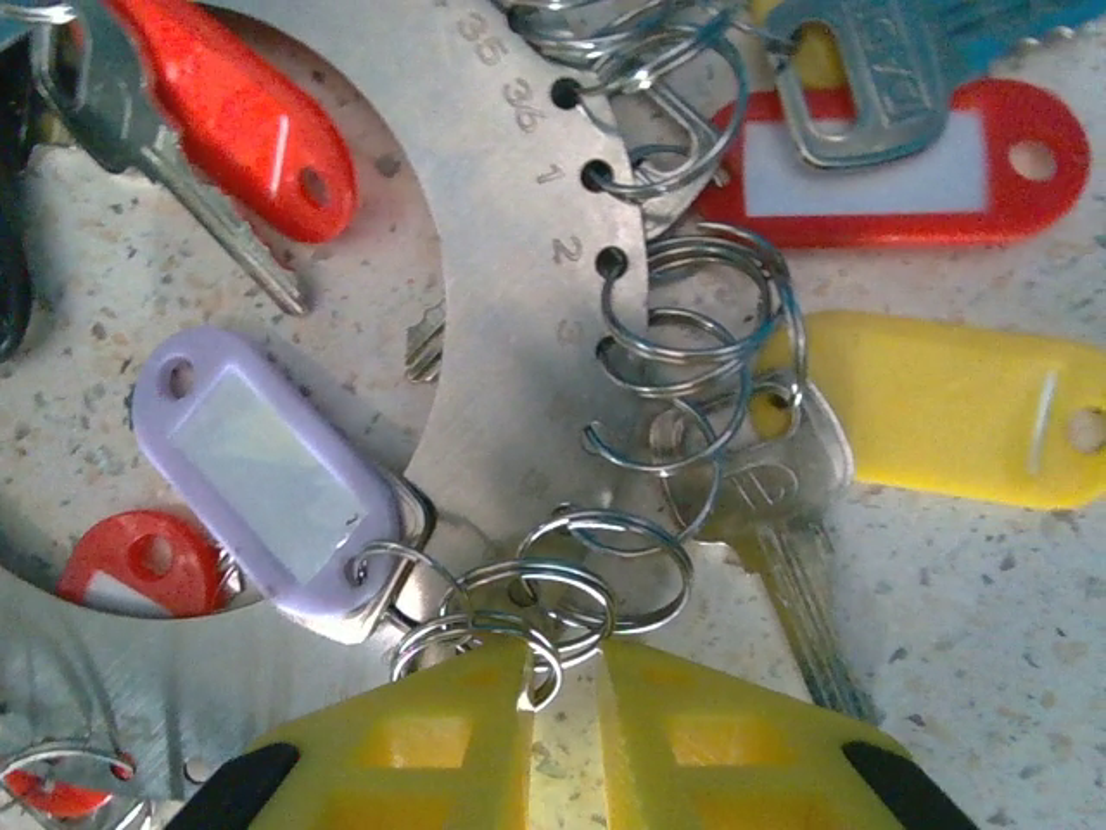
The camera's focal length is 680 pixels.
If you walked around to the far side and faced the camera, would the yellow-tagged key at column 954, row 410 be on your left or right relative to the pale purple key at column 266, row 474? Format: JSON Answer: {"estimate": "left"}
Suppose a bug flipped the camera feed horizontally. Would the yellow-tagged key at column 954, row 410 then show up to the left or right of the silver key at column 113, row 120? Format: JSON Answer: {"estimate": "left"}
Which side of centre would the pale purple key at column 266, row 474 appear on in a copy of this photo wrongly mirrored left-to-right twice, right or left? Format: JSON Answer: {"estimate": "left"}
